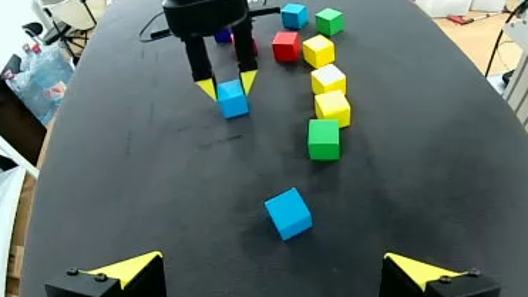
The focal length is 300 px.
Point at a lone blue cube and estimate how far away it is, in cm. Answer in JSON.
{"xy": [286, 213], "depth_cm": 24.8}
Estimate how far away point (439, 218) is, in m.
0.246
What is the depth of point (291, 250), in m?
0.257
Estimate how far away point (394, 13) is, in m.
0.445
